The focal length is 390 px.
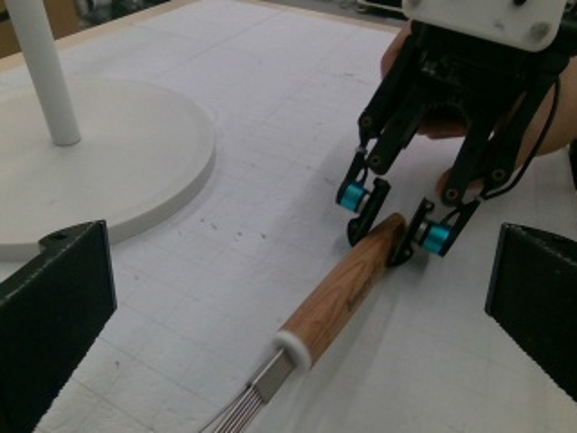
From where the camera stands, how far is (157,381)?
162mm

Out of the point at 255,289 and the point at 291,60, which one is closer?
the point at 255,289

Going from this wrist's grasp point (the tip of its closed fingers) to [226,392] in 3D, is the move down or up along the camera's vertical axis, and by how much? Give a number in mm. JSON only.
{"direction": "down", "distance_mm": 67}

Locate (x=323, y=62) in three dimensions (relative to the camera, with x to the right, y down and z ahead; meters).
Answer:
(0.040, -0.179, 0.457)

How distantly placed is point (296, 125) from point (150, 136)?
124mm

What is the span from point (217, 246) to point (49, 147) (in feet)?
0.480

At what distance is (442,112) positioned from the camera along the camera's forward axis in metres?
0.241

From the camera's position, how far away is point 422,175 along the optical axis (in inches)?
11.89

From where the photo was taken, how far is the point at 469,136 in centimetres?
20.1

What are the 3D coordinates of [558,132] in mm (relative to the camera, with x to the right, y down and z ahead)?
(157, -49, 238)

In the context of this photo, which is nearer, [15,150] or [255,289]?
[255,289]

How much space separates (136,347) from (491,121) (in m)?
0.201

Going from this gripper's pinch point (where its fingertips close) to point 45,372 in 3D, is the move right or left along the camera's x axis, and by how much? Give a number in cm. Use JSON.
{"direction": "left", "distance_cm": 4.4}

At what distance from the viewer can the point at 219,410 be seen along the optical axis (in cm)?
15.7

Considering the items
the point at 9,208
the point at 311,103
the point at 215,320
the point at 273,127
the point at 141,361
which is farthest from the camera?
the point at 311,103

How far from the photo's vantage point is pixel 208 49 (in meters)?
0.456

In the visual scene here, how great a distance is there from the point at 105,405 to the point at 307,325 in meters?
0.088

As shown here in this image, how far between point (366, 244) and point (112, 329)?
0.435 ft

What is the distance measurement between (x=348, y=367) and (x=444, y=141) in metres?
0.237

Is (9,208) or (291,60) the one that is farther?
(291,60)

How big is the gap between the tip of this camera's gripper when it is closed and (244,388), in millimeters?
83

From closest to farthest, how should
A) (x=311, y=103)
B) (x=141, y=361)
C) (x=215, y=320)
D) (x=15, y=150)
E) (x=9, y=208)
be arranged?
(x=141, y=361), (x=215, y=320), (x=9, y=208), (x=15, y=150), (x=311, y=103)

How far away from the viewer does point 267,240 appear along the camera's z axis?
23.2cm

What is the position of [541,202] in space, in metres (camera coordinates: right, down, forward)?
(0.183, -0.010, 0.295)

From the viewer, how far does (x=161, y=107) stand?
31.8cm

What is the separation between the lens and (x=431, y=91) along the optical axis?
0.697 feet

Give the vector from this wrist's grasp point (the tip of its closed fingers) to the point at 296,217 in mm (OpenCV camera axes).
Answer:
(3, -7, 137)
